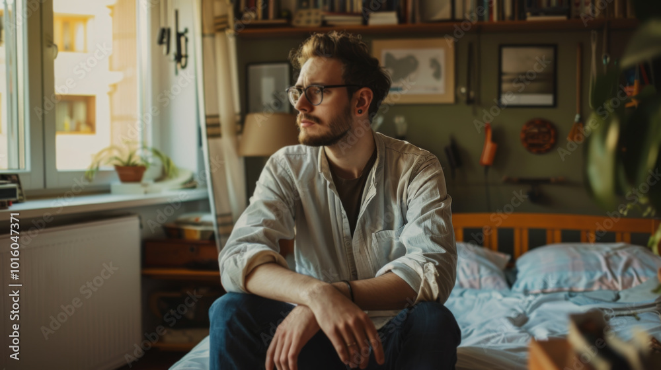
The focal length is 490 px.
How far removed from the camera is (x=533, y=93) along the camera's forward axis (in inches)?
112

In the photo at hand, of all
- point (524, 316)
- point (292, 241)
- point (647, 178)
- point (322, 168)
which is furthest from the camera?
point (292, 241)

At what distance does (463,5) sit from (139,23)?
5.96ft

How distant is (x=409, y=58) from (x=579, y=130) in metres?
1.05

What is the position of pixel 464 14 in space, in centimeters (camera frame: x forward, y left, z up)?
(281, -77, 97)

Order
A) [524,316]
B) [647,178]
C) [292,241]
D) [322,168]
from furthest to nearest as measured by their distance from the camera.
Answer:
[292,241], [524,316], [322,168], [647,178]

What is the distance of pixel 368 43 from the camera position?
9.64 feet

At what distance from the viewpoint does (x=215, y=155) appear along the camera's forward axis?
8.39 ft

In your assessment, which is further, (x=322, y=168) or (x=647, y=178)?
(x=322, y=168)

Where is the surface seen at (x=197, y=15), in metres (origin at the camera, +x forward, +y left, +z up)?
(2.54, 0.69, 0.87)

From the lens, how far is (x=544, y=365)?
59 centimetres

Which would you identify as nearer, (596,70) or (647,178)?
(647,178)

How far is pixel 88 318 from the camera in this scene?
1.91 metres

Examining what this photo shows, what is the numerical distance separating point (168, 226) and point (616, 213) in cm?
242

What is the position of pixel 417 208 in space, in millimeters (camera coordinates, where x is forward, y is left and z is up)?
(1296, -229, -62)

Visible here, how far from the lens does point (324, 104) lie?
1.51m

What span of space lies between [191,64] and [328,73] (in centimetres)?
157

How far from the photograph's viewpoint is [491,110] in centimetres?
289

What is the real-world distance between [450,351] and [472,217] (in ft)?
6.09

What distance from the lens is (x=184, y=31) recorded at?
9.00ft

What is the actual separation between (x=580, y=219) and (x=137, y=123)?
251 cm

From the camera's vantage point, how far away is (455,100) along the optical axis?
2900 millimetres

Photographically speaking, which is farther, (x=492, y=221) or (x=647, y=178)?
(x=492, y=221)
